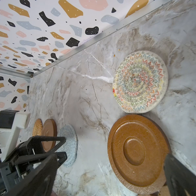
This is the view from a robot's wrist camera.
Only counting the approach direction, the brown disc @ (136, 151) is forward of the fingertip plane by 62mm.
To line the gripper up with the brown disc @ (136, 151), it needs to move 43mm right.
